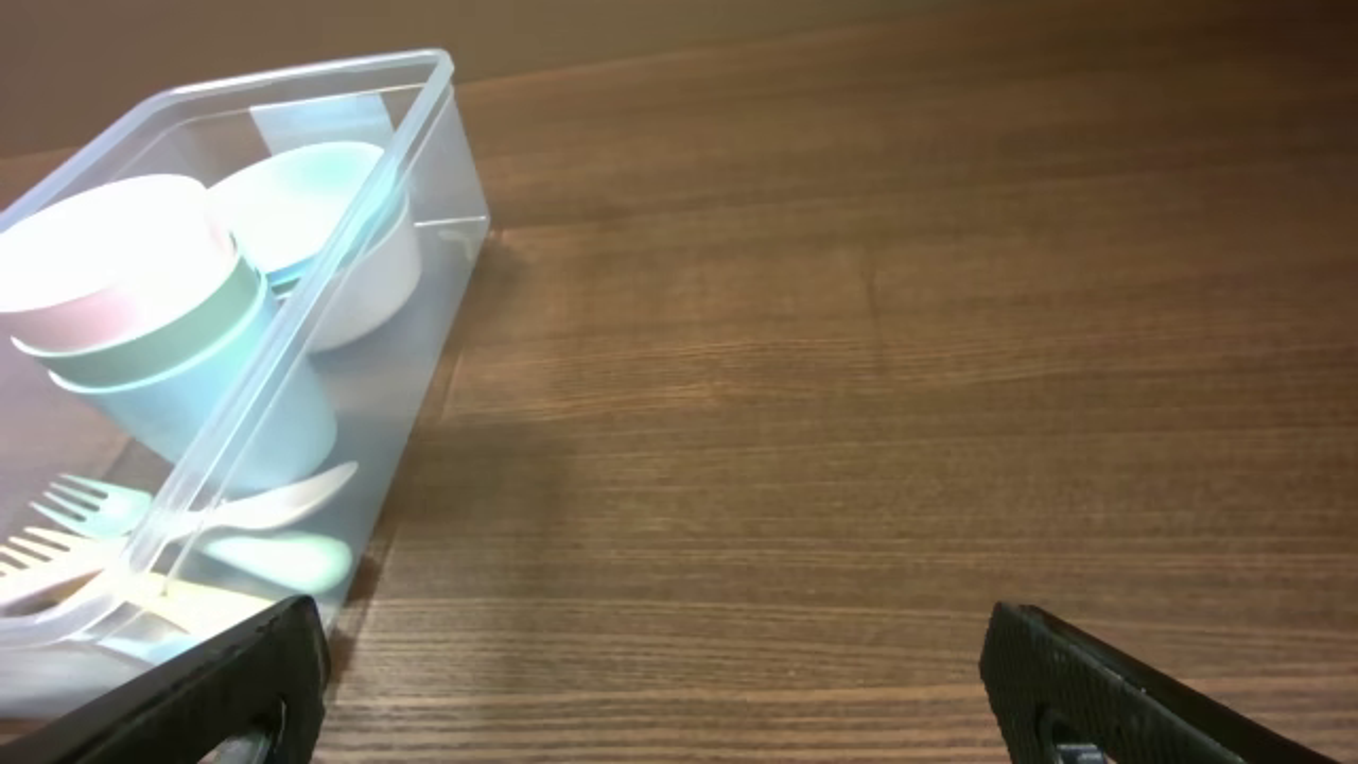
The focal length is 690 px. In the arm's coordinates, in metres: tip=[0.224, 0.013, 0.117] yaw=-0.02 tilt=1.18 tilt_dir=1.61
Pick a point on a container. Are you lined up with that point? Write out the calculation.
Container: at (81, 644)
Spot straight below the gripper: below the picture
Error right in the picture ≈ -0.156 m
Error up in the picture ≈ 0.027 m
Picture right, in the arm's axes = (cos(yaw), sin(yaw)) = (cos(-0.02), sin(-0.02)) = (1.000, -0.020)
Picture up, in the arm's axes = (-sin(yaw), cos(yaw)) = (0.020, 1.000)
Move = error right · picture right + error up · picture up = -0.156 · (1.000, -0.020) + 0.027 · (0.020, 1.000) = (-0.155, 0.030) m
New position = tip + move = (0.224, 0.013) + (-0.155, 0.030) = (0.069, 0.043) m
Length of the move = √((-0.155)² + 0.030²) = 0.158 m
Lined up (within 0.02 m)? 0.158 ≥ 0.02, so no
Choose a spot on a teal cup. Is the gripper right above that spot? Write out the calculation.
Teal cup: at (162, 406)
Spot straight below the gripper: below the picture
Error right in the picture ≈ -0.186 m
Error up in the picture ≈ 0.112 m
Picture right, in the arm's axes = (cos(yaw), sin(yaw)) = (cos(-0.02), sin(-0.02)) = (1.000, -0.020)
Picture up, in the arm's axes = (-sin(yaw), cos(yaw)) = (0.020, 1.000)
Move = error right · picture right + error up · picture up = -0.186 · (1.000, -0.020) + 0.112 · (0.020, 1.000) = (-0.184, 0.116) m
New position = tip + move = (0.224, 0.013) + (-0.184, 0.116) = (0.040, 0.129) m
Length of the move = √((-0.184)² + 0.116²) = 0.218 m
Lined up (within 0.02 m)? 0.218 ≥ 0.02, so no
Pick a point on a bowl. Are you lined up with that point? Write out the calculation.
Bowl: at (134, 359)
Spot straight below the gripper: below the picture
Error right in the picture ≈ -0.182 m
Error up in the picture ≈ 0.115 m
Picture right, in the arm's axes = (cos(yaw), sin(yaw)) = (cos(-0.02), sin(-0.02)) = (1.000, -0.020)
Picture up, in the arm's axes = (-sin(yaw), cos(yaw)) = (0.020, 1.000)
Move = error right · picture right + error up · picture up = -0.182 · (1.000, -0.020) + 0.115 · (0.020, 1.000) = (-0.180, 0.119) m
New position = tip + move = (0.224, 0.013) + (-0.180, 0.119) = (0.044, 0.132) m
Length of the move = √((-0.180)² + 0.119²) = 0.216 m
Lined up (within 0.02 m)? 0.216 ≥ 0.02, so no
